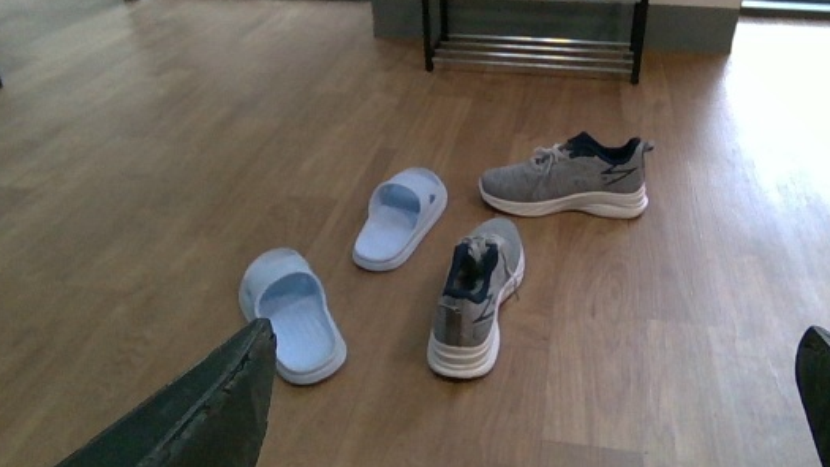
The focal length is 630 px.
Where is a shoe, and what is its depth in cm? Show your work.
Position in the image: (574, 176)
Opposite edges: (484, 173), (644, 176)
Size in pixels = √((644 - 484)² + (176 - 173)²) = 160 px
Actual size ≈ 24.6 cm
Depth = focal length · actual size / size in pixels = 630 · 24.6 / 160 = 96.9 cm
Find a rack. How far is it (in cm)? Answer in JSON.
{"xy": [617, 57], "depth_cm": 159.7}
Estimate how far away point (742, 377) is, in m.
0.745
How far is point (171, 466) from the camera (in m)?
0.072
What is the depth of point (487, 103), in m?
1.364
